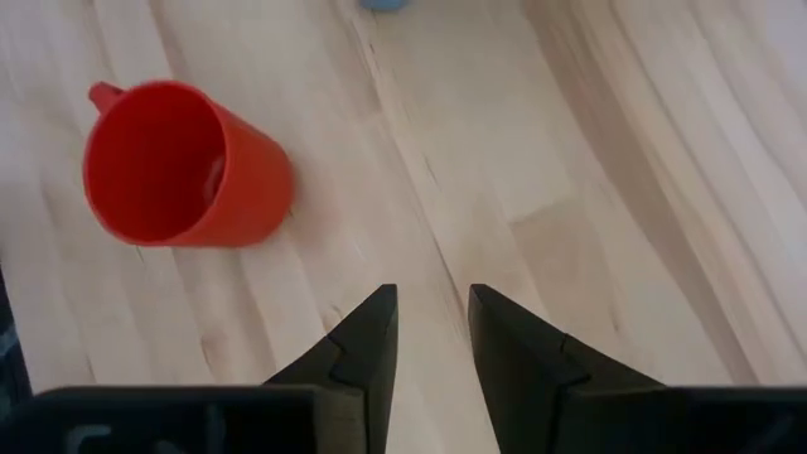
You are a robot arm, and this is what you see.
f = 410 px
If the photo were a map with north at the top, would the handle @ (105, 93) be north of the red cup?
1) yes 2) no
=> 1)
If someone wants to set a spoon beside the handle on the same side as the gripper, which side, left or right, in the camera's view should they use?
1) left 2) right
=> 2)
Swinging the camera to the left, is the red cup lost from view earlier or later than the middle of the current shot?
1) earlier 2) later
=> 2)
